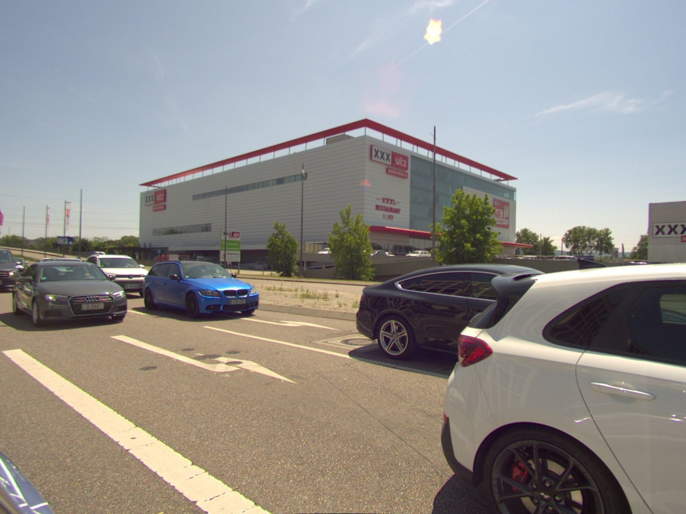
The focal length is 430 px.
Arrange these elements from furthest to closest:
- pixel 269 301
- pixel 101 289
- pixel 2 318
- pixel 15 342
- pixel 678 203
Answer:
1. pixel 678 203
2. pixel 269 301
3. pixel 2 318
4. pixel 101 289
5. pixel 15 342

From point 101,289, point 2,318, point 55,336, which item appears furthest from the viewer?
point 2,318

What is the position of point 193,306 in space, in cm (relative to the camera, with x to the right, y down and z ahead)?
(-370, 121, 1063)

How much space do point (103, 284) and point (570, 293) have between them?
34.1 feet

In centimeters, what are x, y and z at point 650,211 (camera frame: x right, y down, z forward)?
(2239, -321, 3113)

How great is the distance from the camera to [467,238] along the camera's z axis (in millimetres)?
33656

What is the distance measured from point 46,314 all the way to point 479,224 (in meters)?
30.8

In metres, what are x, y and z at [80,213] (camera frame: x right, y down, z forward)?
(-38.45, -6.28, 62.79)

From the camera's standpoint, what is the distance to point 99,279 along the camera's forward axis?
10.6 meters

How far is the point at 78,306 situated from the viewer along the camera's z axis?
9.30 metres

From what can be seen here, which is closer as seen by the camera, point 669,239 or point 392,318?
point 392,318

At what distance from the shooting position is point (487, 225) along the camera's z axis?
3411 centimetres

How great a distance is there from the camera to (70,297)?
919cm

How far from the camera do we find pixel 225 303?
10751mm

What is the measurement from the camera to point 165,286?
11594mm

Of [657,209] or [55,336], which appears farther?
[657,209]

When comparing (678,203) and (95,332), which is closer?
(95,332)

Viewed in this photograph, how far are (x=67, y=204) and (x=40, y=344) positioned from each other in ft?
269

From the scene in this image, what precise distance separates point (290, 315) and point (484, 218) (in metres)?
26.2

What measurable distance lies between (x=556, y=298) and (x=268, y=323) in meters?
8.11

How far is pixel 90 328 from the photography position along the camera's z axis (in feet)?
29.7

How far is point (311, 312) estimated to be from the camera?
11339 millimetres

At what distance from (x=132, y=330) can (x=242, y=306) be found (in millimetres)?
2880
